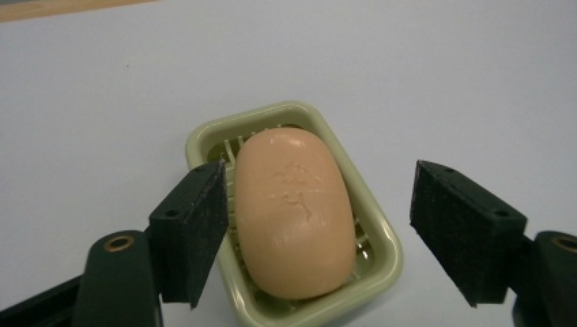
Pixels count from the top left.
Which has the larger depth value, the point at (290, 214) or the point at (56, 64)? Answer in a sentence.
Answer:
The point at (56, 64) is deeper.
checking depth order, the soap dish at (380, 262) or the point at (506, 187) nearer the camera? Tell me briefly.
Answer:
The soap dish at (380, 262).
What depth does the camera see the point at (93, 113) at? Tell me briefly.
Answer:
21.5 cm, roughly.
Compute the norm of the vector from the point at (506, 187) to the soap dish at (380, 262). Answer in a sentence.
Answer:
That's roughly 12.7 cm.
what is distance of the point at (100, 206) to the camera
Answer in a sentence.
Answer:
It's roughly 17.8 cm from the lens.
